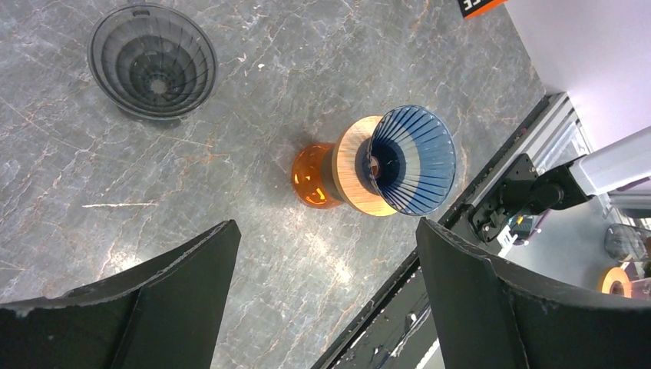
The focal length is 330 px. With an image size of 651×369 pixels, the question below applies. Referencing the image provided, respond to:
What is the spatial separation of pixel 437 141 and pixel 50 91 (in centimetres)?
38.6

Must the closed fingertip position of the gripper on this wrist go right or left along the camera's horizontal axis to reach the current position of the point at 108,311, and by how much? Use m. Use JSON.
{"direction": "left", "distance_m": 0.040}

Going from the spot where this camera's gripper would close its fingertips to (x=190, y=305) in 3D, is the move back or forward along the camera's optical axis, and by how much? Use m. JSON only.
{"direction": "back", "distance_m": 0.052}

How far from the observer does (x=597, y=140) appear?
742 millimetres

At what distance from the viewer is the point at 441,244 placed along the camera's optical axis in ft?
0.38

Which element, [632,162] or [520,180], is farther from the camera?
[520,180]

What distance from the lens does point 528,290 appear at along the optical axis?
0.07 metres

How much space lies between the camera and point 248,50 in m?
0.42

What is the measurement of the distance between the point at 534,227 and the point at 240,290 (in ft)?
1.85

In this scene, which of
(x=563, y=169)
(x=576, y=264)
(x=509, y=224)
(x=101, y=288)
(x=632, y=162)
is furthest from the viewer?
(x=576, y=264)

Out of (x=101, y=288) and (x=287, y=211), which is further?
(x=287, y=211)

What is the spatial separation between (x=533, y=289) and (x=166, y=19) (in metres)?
0.36

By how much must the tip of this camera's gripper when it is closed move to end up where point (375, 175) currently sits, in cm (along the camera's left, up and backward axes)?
(-4.9, 2.9, -20.6)

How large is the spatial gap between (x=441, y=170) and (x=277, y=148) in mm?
213

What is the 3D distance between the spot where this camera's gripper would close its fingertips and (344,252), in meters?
0.33

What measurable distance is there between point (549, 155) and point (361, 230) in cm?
47.5

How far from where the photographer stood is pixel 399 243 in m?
0.51

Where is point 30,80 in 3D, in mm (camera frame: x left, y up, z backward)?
(295, 103, -323)

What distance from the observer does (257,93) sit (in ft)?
1.39

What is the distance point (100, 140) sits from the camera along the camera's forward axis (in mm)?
347

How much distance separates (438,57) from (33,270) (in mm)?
611

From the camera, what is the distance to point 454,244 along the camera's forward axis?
108mm

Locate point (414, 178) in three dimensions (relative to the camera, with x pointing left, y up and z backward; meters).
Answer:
(-0.083, 0.006, -0.332)

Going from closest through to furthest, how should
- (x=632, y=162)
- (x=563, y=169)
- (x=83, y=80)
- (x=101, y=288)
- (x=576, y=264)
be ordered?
(x=101, y=288) → (x=83, y=80) → (x=632, y=162) → (x=563, y=169) → (x=576, y=264)

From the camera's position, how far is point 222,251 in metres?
0.13

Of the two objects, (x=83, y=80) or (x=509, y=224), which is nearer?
(x=83, y=80)

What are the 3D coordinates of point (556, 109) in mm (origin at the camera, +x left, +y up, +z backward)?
(-486, 163, -707)
